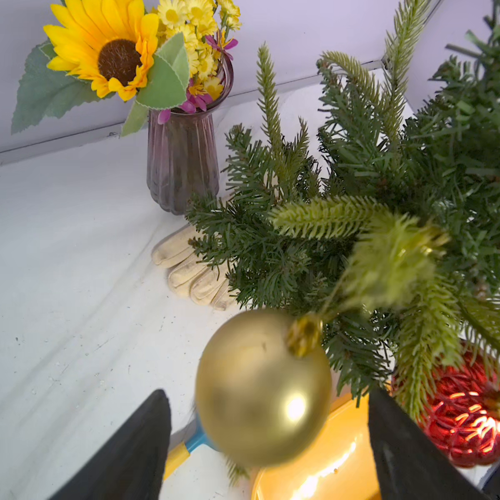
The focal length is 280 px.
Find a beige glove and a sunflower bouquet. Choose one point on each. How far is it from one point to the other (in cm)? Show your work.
Beige glove: at (198, 282), depth ≈ 39.6 cm
Sunflower bouquet: at (123, 51), depth ≈ 20.8 cm
Gap in the image plane ≈ 18.3 cm
Depth gap = 39.6 - 20.8 = 18.8 cm
Distance = √(gap in the image plane² + depth gap²) = √(18.3² + 18.8²) = 26.2 cm
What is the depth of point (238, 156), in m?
0.184
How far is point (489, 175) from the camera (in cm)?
10.5
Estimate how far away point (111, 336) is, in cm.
36.0
